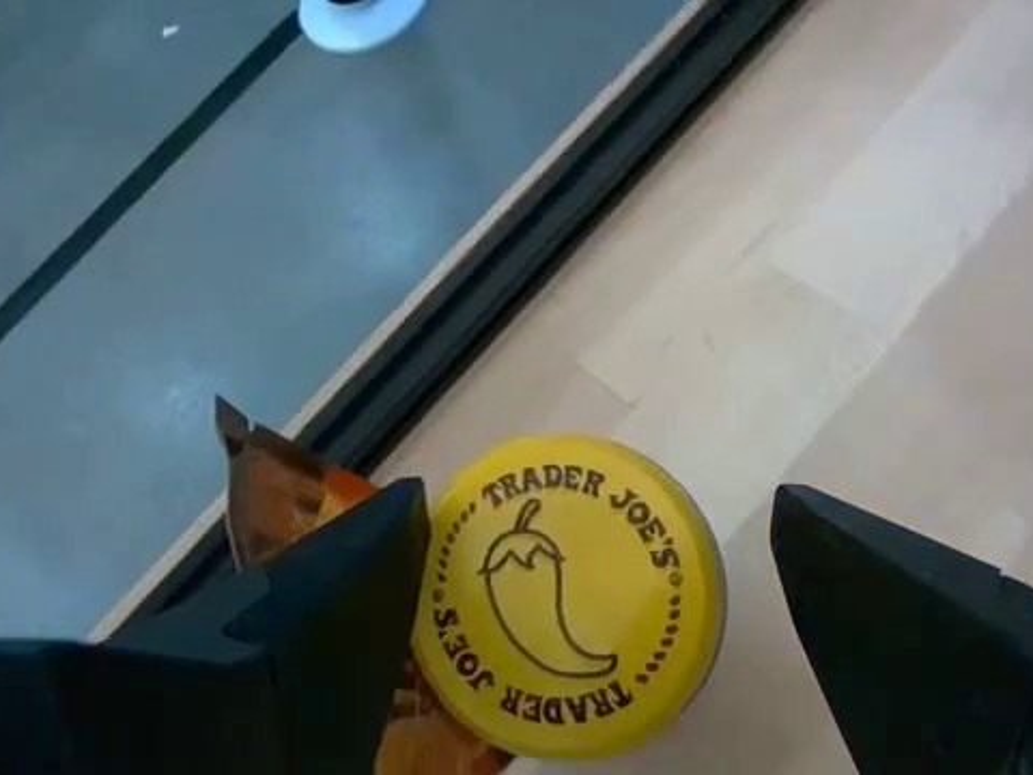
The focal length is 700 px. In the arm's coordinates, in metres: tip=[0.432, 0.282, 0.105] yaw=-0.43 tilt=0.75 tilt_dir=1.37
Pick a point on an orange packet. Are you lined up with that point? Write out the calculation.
Orange packet: at (285, 496)
Where the gripper would land if it went straight down: (578, 515)
Gap right in the picture: about -0.056 m
Gap up in the picture: about 0.009 m
Picture right, in the arm's axes = (cos(yaw), sin(yaw)) = (cos(-0.43), sin(-0.43)) = (0.909, -0.417)
Picture up, in the arm's axes = (-sin(yaw), cos(yaw)) = (0.417, 0.909)
Move = gap right * picture right + gap up * picture up = -0.056 * (0.909, -0.417) + 0.009 * (0.417, 0.909) = (-0.047, 0.032) m
New position = tip + move = (0.432, 0.282) + (-0.047, 0.032) = (0.385, 0.314) m
Distance to move = sqrt((-0.047)^2 + 0.032^2) = 0.057 m
Lined up (within 0.02 m)? 0.057 >= 0.02, so no
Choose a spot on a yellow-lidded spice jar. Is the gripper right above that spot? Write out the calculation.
Yellow-lidded spice jar: at (560, 593)
Where the gripper would land if it went straight down: (578, 515)
Gap right in the picture: about -0.002 m
Gap up in the picture: about -0.012 m
Picture right, in the arm's axes = (cos(yaw), sin(yaw)) = (cos(-0.43), sin(-0.43)) = (0.909, -0.417)
Picture up, in the arm's axes = (-sin(yaw), cos(yaw)) = (0.417, 0.909)
Move = gap right * picture right + gap up * picture up = -0.002 * (0.909, -0.417) + (-0.012) * (0.417, 0.909) = (-0.007, -0.010) m
New position = tip + move = (0.432, 0.282) + (-0.007, -0.010) = (0.425, 0.272) m
Distance to move = sqrt((-0.007)^2 + (-0.010)^2) = 0.012 m
Lined up (within 0.02 m)? 0.012 < 0.02, so yes
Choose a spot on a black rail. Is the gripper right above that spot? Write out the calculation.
Black rail: at (530, 237)
Where the gripper would land if it went straight down: (578, 515)
Gap right in the picture: about -0.022 m
Gap up in the picture: about 0.110 m
Picture right, in the arm's axes = (cos(yaw), sin(yaw)) = (cos(-0.43), sin(-0.43)) = (0.909, -0.417)
Picture up, in the arm's axes = (-sin(yaw), cos(yaw)) = (0.417, 0.909)
Move = gap right * picture right + gap up * picture up = -0.022 * (0.909, -0.417) + 0.110 * (0.417, 0.909) = (0.026, 0.109) m
New position = tip + move = (0.432, 0.282) + (0.026, 0.109) = (0.458, 0.391) m
Distance to move = sqrt(0.026^2 + 0.109^2) = 0.112 m
Lined up (within 0.02 m)? 0.112 >= 0.02, so no
